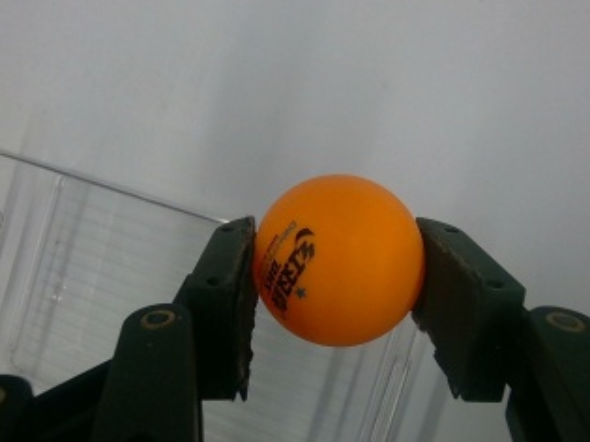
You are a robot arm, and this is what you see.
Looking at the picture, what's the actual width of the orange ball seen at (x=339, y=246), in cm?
3.5

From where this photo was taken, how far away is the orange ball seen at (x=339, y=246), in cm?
7.4

